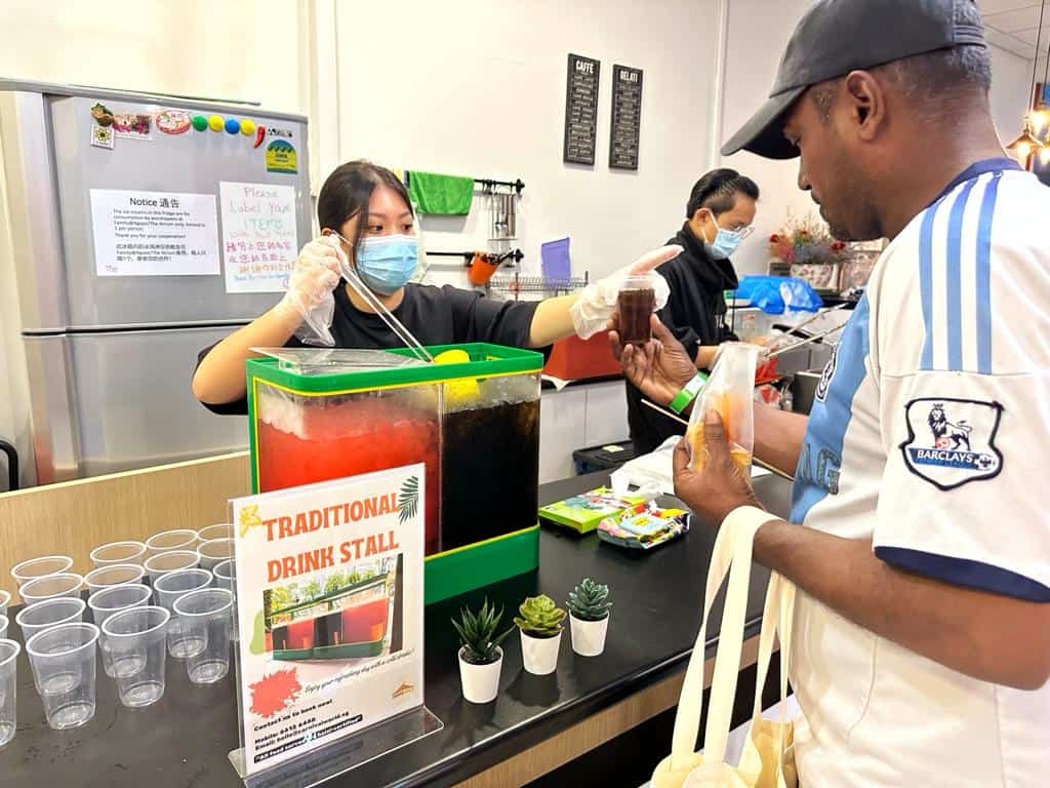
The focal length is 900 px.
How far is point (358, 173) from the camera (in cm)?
178.1
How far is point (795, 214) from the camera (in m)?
5.134
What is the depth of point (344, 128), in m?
3.076
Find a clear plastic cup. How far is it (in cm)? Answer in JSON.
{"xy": [66, 672], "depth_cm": 106.3}
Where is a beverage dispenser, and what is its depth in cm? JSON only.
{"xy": [411, 430], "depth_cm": 125.0}
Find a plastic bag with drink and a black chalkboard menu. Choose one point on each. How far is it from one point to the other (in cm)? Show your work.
Plastic bag with drink: at (728, 405), depth ≈ 122.6 cm
Black chalkboard menu: at (580, 110), depth ≈ 383.0 cm
Gap across the image ≈ 122.6 cm
Depth gap = 383.0 − 122.6 = 260.4 cm
Distance = √(gap across the image² + depth gap²) = √(122.6² + 260.4²) = 287.8 cm
